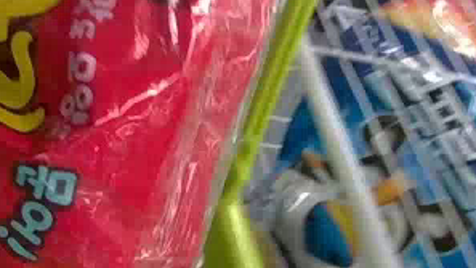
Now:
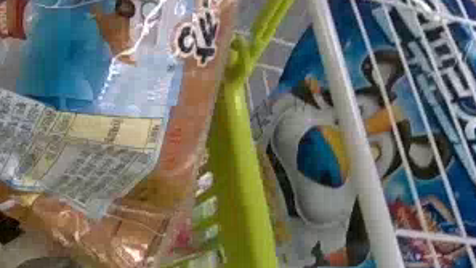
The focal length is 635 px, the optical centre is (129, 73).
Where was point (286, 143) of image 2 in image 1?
[290, 223]
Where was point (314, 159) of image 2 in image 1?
[322, 238]
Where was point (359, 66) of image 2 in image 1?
[359, 134]
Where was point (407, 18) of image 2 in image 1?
[404, 81]
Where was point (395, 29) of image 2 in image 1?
[391, 94]
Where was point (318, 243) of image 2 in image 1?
out of view
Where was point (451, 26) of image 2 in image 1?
[450, 86]
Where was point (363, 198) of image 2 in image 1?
out of view
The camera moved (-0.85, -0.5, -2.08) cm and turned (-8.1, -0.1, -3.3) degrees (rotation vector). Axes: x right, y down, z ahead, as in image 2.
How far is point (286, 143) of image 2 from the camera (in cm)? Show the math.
Match in image 1: (290, 223)
Lens distortion: small
With the camera's turn undone = (290, 223) rotated by (8.1, 0.1, 3.3) degrees = (281, 140)
Disparity in x = 281 − 286 = -5 px, too small to triangulate
Depth ≈ 55.0 cm
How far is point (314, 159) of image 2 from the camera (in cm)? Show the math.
Match in image 1: (322, 238)
Lens distortion: small
With the camera's turn undone = (322, 238) rotated by (8.1, 0.1, 3.3) degrees = (311, 156)
Disparity in x = 311 − 314 = -3 px, too small to triangulate
Depth ≈ 52.0 cm
